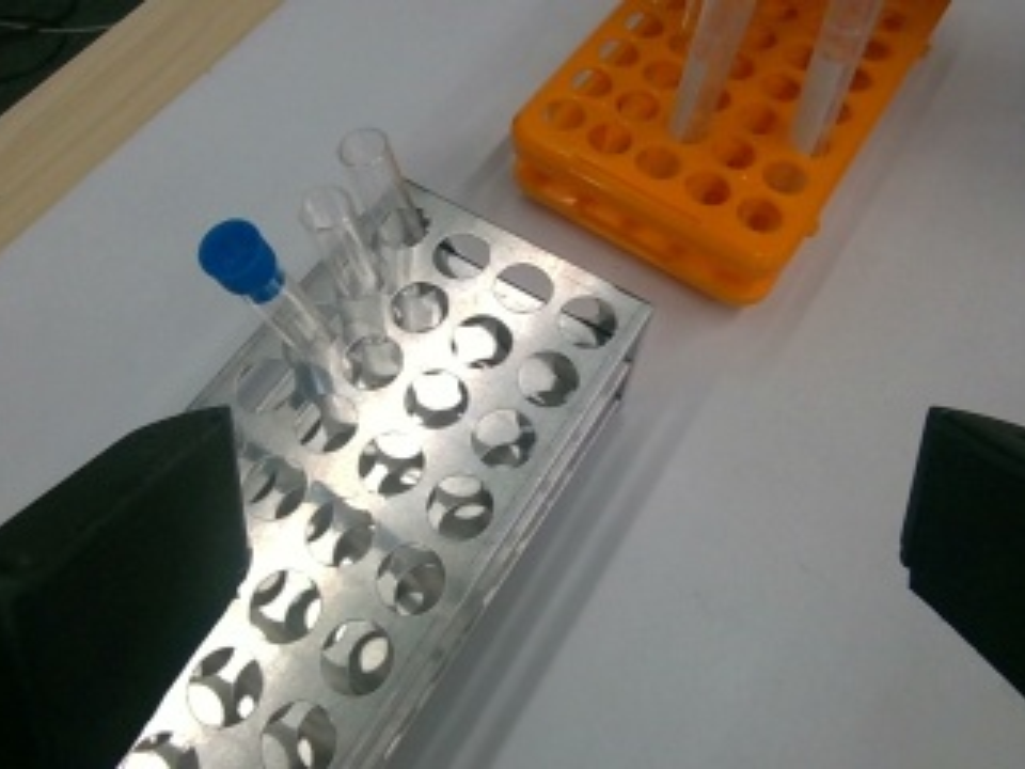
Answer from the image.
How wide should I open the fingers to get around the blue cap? For the blue cap, the width is 1.5 cm.
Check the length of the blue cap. The longest measurement of the blue cap is around 2.2 cm.
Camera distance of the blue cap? Looking through the camera, the blue cap is about 16.8 cm away.
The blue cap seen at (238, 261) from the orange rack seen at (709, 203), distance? The 3D distance between the blue cap seen at (238, 261) and the orange rack seen at (709, 203) comes to 19.2 cm.
